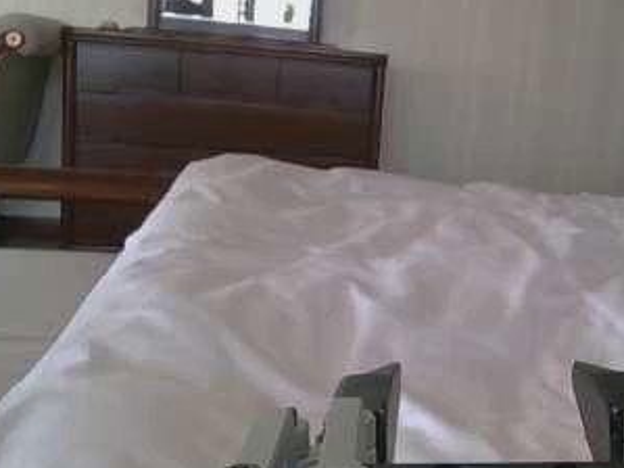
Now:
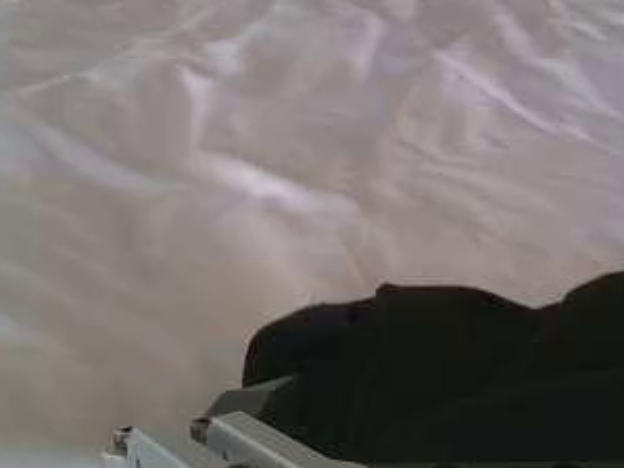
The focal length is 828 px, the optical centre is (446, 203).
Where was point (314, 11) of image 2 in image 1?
[474, 236]
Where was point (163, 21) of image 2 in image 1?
[337, 232]
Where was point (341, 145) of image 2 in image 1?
[487, 381]
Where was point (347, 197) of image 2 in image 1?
[488, 442]
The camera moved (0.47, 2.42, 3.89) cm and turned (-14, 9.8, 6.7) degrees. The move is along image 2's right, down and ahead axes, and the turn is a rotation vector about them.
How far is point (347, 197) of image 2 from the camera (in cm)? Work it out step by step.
Same point in image 1: (488, 442)
Lens distortion: small
With the camera's turn undone = (488, 442) rotated by (14, -9.8, -6.7) degrees = (362, 236)
Shift in y = 236 - 197 = 39 px
Pixels from centre = 236 - 203 = 33 px
Depth = (focal length * move down - pixels from centre * move ahead) / shift = (828 * 2.42 - 33 * 3.89) / 39 = (2003.76 - 128.37) / 39 = 1875.39 / 39 = 48.1 cm
